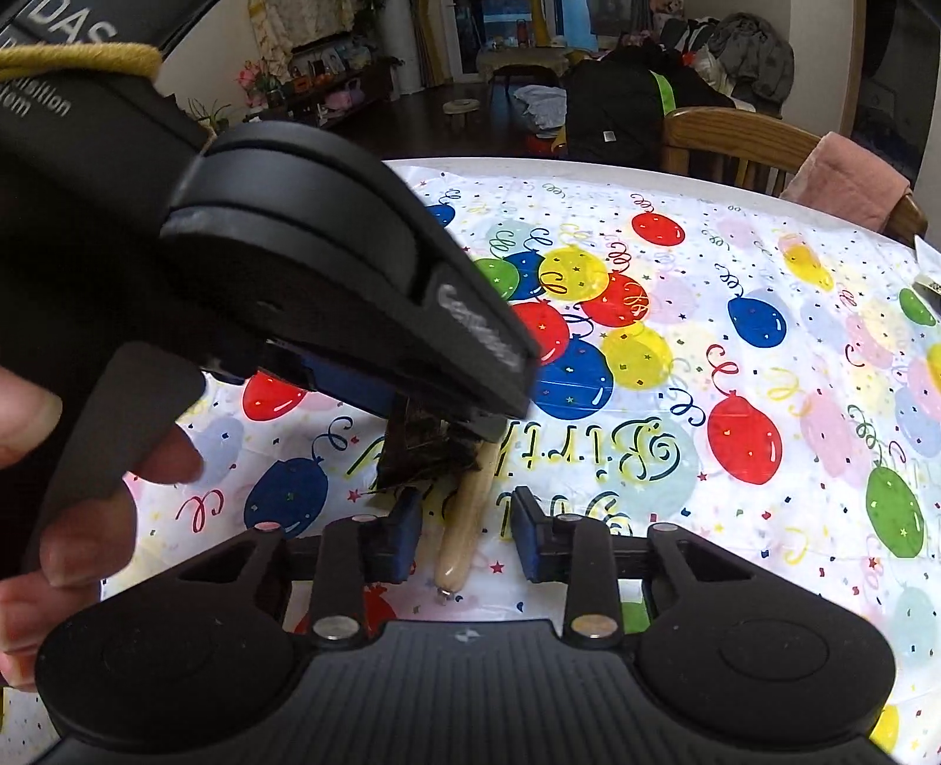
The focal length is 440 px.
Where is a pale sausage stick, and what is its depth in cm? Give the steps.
Location: (465, 524)
Edges: (447, 511), (482, 520)
Span in the image = sqrt((482 - 447)^2 + (520 - 511)^2) = 36 px
Actual span ≈ 1.4 cm
Depth = focal length * actual span / span in the image = 440 * 1.4 / 36 = 17.1 cm
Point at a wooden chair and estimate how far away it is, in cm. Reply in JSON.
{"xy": [733, 140], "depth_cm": 47.5}
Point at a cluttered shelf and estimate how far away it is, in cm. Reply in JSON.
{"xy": [329, 77], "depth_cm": 278.0}
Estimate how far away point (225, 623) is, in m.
0.051
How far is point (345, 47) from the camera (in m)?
2.970
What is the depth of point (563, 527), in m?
0.096
